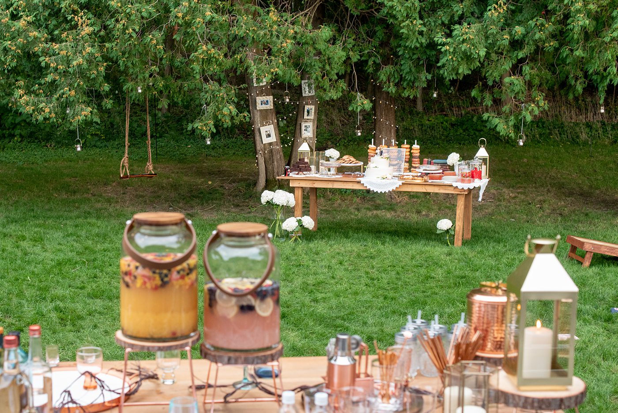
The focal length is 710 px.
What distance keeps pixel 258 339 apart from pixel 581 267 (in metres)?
5.74

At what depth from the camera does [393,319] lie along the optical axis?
555 cm

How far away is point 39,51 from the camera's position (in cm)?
879

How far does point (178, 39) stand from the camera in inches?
352

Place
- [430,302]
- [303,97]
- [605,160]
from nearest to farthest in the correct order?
[430,302], [303,97], [605,160]

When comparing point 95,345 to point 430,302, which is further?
point 430,302

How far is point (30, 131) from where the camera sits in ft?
54.3

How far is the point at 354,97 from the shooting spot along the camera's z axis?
10.6 metres

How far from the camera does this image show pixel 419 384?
2.48m

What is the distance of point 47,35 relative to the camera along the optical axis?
912cm

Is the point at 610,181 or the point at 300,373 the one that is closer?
the point at 300,373

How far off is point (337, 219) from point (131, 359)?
5.59 m

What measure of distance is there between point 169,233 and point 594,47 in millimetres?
8206

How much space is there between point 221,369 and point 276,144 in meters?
8.56

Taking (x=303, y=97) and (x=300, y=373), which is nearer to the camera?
(x=300, y=373)

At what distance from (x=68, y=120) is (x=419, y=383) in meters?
7.71

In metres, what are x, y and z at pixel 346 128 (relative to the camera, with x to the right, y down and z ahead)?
(0.87, -1.81, 16.56)

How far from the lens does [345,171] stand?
1130cm

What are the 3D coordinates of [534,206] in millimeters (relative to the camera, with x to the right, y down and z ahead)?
(3597, 7, 11383)

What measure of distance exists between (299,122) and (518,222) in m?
3.67

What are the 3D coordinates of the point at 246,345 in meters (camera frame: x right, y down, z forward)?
(-0.19, 0.43, 2.23)

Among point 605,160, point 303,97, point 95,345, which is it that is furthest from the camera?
point 605,160

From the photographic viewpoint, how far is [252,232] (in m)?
2.21
